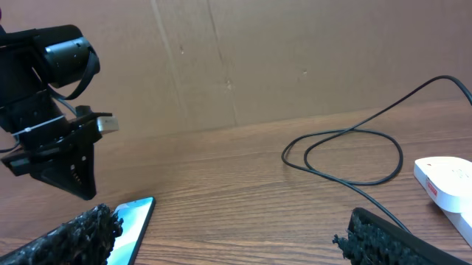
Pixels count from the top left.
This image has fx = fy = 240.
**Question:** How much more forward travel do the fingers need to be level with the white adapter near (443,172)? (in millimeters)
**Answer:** 172 mm ahead.

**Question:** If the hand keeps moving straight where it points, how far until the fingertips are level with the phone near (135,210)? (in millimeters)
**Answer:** The phone near (135,210) is 243 mm ahead.

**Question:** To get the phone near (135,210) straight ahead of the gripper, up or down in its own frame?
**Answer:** Move down.

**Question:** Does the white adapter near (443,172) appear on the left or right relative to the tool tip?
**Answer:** My answer: right.

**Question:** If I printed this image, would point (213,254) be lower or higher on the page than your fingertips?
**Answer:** In the image, point (213,254) appears lower than the fingertips.

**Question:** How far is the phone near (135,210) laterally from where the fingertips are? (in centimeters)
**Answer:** Close to 17.2 cm left.

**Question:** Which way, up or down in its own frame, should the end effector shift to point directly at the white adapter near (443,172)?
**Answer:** It's down.

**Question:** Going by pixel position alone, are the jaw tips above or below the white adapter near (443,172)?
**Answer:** The jaw tips appear below the white adapter near (443,172) in the frame.

